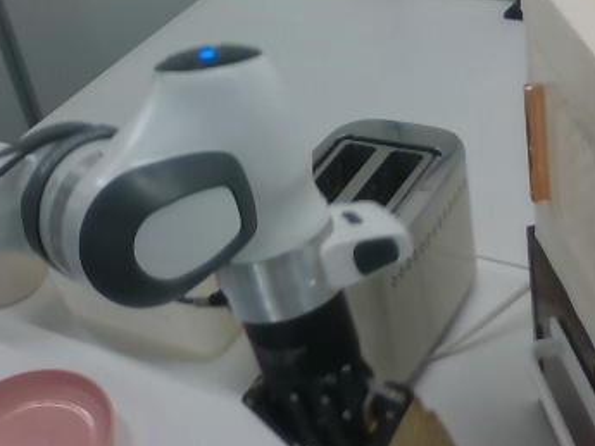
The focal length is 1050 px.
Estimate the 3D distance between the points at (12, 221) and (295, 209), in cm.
18.5
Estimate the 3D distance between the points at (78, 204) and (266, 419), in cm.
26.5
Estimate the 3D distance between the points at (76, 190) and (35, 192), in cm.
5.4
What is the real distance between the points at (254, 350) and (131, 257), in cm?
16.3
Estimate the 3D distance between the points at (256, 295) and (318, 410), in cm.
12.5
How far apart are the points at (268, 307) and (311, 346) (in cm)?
4.5
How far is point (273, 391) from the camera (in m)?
0.763
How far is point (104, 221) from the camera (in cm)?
59.7
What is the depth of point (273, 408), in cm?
78.0
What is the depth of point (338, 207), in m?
0.732
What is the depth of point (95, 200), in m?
0.601
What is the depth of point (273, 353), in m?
0.705
